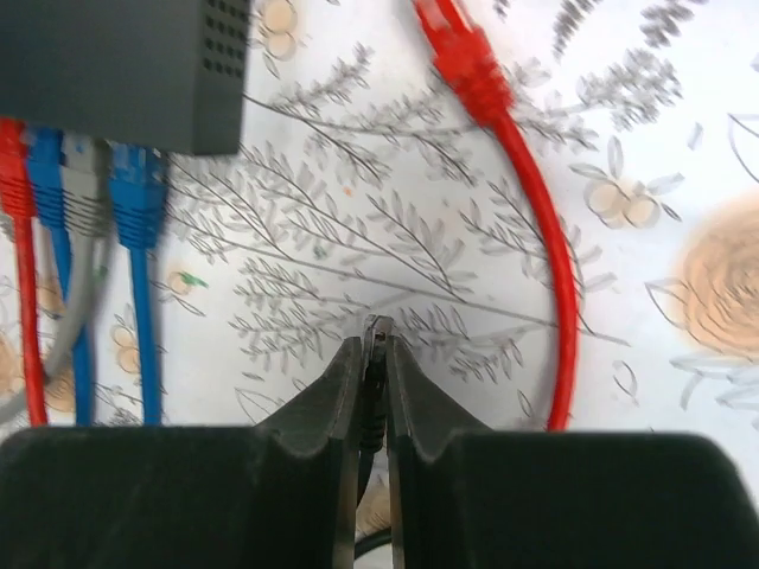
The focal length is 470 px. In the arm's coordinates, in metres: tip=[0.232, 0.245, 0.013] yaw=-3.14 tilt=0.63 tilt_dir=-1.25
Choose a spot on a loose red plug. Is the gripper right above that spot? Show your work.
Loose red plug: at (457, 53)
Spot straight below the gripper: (375, 349)
Gap right in the picture ≈ 0.022 m
Gap up in the picture ≈ 0.083 m
Picture right, in the arm's axes = (cos(yaw), sin(yaw)) = (cos(-3.14), sin(-3.14)) = (-1.000, -0.002)
Picture up, in the arm's axes = (-sin(yaw), cos(yaw)) = (0.002, -1.000)
Move = gap right × picture right + gap up × picture up = 0.022 × (-1.000, -0.002) + 0.083 × (0.002, -1.000) = (-0.022, -0.083) m
Goal = tip + move = (0.232, 0.245) + (-0.022, -0.083) = (0.210, 0.162) m
Distance to move = √((-0.022)² + (-0.083)²) = 0.086 m
Lined up (within 0.02 m)? 0.086 ≥ 0.02, so no
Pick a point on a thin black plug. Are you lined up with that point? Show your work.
Thin black plug: at (377, 336)
Spot straight below the gripper: (375, 349)
Gap right in the picture ≈ 0.000 m
Gap up in the picture ≈ 0.005 m
Picture right, in the arm's axes = (cos(yaw), sin(yaw)) = (cos(-3.14), sin(-3.14)) = (-1.000, -0.002)
Picture up, in the arm's axes = (-sin(yaw), cos(yaw)) = (0.002, -1.000)
Move = gap right × picture right + gap up × picture up = 0.000 × (-1.000, -0.002) + 0.005 × (0.002, -1.000) = (0.000, -0.005) m
Goal = tip + move = (0.232, 0.245) + (0.000, -0.005) = (0.232, 0.240) m
Distance to move = √(0.000² + (-0.005)²) = 0.005 m
Lined up (within 0.02 m)? 0.005 < 0.02, so yes
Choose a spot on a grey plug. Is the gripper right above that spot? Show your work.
Grey plug: at (82, 196)
Spot straight below the gripper: (375, 349)
Gap right in the picture ≈ -0.092 m
Gap up in the picture ≈ 0.047 m
Picture right, in the arm's axes = (cos(yaw), sin(yaw)) = (cos(-3.14), sin(-3.14)) = (-1.000, -0.002)
Picture up, in the arm's axes = (-sin(yaw), cos(yaw)) = (0.002, -1.000)
Move = gap right × picture right + gap up × picture up = -0.092 × (-1.000, -0.002) + 0.047 × (0.002, -1.000) = (0.092, -0.047) m
Goal = tip + move = (0.232, 0.245) + (0.092, -0.047) = (0.324, 0.198) m
Distance to move = √(0.092² + (-0.047)²) = 0.103 m
Lined up (within 0.02 m)? 0.103 ≥ 0.02, so no
